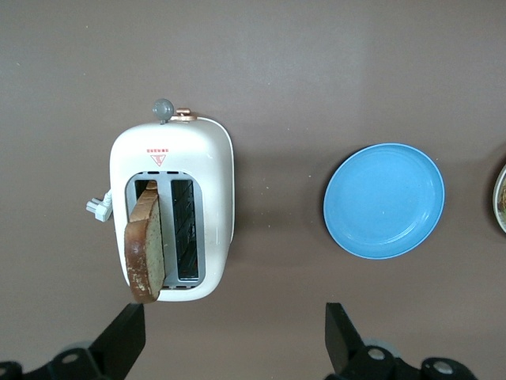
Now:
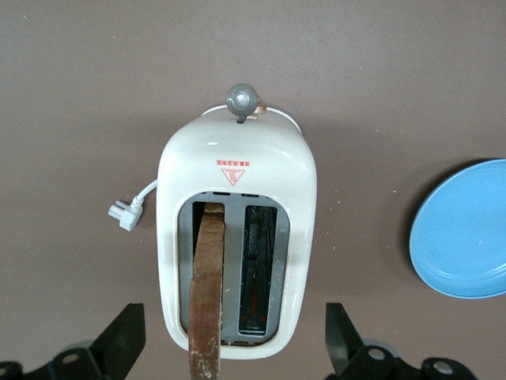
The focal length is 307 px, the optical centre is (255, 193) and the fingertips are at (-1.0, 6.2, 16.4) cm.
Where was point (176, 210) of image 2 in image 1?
[123, 187]
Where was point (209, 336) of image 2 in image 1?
[138, 257]
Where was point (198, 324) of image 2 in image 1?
[130, 249]
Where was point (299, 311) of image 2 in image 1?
[223, 260]
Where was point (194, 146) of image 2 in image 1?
[130, 141]
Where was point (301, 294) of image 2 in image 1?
[220, 245]
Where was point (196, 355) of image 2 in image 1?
[131, 271]
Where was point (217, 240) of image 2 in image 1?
[149, 202]
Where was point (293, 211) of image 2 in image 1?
[203, 181]
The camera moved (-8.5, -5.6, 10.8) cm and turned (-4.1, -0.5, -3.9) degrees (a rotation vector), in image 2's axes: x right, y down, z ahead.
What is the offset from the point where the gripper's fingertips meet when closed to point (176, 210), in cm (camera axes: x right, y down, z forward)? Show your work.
Match in image 1: (123, 187)
Lens distortion: small
Without the rotation = (123, 187) rotated by (4.1, 0.5, 3.9) degrees = (127, 156)
Parallax in y = 156 - 210 = -54 px
Pixels from centre = 156 - 193 = -37 px
Depth = (focal length * move down - pixels from centre * move ahead) / parallax = (307 * (-5.6) - (-37) * 10.8) / (-54) = (-1719.2 - (-399.6)) / (-54) = -1319.6 / (-54) = 24.4 cm
Right of the camera = (x - centre x) * depth / focal length = (176 - 255) * 24.4 / 307 = -6.3 cm
Down from the camera = (y - centre y) * depth / focal length = (210 - 193) * 24.4 / 307 = 1.4 cm
From the fingertips = (right, down, depth) - fingertips = (-6.3, 1.4, 24.4) - (-1.0, 6.2, 16.4) = (-5.3, -4.8, 8.0) cm
Between the fingers? no
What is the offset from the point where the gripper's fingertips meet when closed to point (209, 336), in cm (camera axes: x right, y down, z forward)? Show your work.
Match in image 1: (138, 257)
Lens distortion: small
Without the rotation = (138, 257) rotated by (4.1, 0.5, 3.9) degrees = (139, 226)
Parallax in y = 226 - 336 = -110 px
Pixels from centre = 226 - 193 = 33 px
Depth = (focal length * move down - pixels from centre * move ahead) / parallax = (307 * (-5.6) - 33 * 10.8) / (-110) = (-1719.2 - 356.4) / (-110) = -2075.6 / (-110) = 18.9 cm
Right of the camera = (x - centre x) * depth / focal length = (209 - 255) * 18.9 / 307 = -2.8 cm
Down from the camera = (y - centre y) * depth / focal length = (336 - 193) * 18.9 / 307 = 8.8 cm
From the fingertips = (right, down, depth) - fingertips = (-2.8, 8.8, 18.9) - (-1.0, 6.2, 16.4) = (-1.8, 2.6, 2.5) cm
Between the fingers? no
